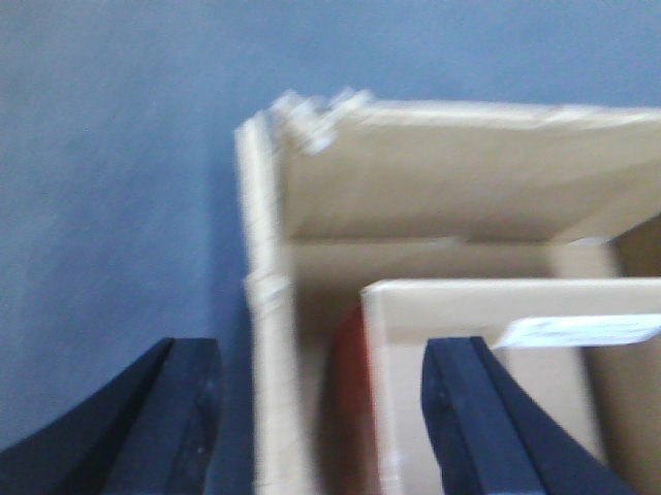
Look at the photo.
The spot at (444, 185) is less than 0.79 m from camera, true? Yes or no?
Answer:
yes
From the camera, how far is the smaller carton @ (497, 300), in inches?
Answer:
11 in
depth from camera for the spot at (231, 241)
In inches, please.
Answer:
16 in
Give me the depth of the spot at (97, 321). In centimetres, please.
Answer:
38 cm
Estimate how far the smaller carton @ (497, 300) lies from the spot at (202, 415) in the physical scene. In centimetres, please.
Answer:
21 cm
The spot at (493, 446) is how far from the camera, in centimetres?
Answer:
8 cm
